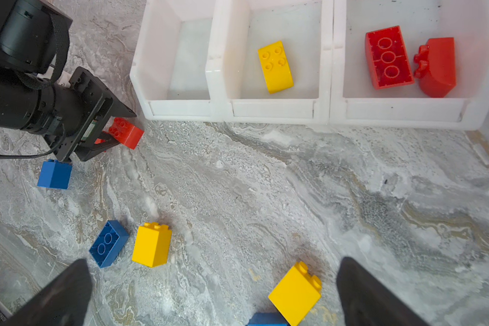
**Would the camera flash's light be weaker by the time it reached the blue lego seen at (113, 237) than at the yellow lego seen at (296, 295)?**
yes

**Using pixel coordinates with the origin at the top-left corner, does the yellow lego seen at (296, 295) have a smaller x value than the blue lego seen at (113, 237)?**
no

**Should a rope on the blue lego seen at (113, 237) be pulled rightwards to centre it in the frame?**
yes

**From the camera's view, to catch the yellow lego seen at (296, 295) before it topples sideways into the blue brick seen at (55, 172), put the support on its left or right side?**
left

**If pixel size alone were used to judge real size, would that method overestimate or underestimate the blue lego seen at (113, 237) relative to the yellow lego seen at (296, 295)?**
underestimate

